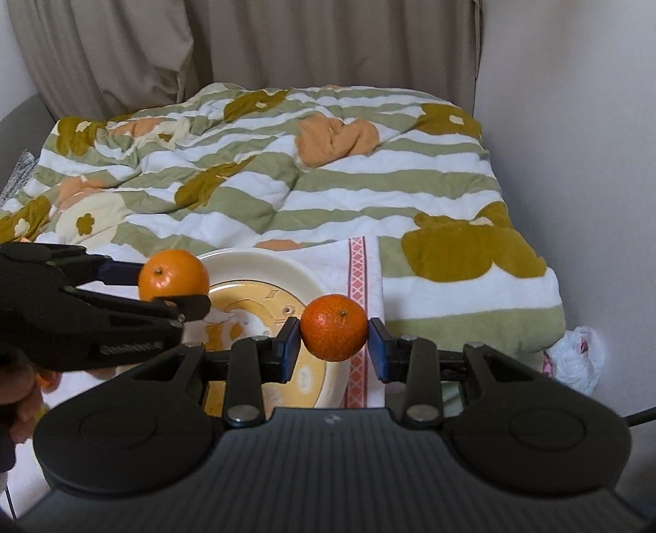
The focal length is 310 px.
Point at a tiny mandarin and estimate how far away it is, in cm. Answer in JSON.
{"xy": [333, 322], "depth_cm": 13.4}
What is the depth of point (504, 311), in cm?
35.5
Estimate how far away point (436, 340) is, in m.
0.375
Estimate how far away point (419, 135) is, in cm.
77.4
